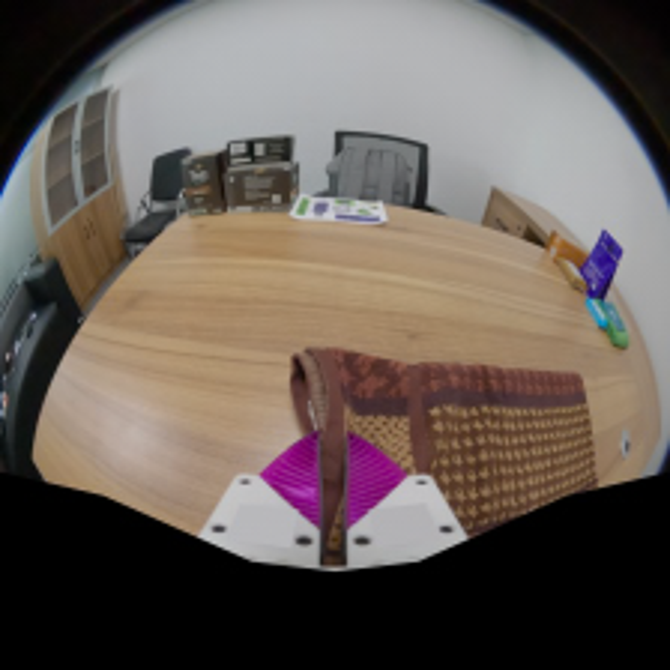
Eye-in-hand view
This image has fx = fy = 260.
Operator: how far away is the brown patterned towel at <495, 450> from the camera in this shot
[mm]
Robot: 181 millimetres
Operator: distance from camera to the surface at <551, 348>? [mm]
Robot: 289 millimetres
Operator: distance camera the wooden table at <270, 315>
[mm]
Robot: 295 millimetres
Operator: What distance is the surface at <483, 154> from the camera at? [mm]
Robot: 1157 millimetres
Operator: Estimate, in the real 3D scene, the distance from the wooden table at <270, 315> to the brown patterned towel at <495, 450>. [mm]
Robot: 272 millimetres
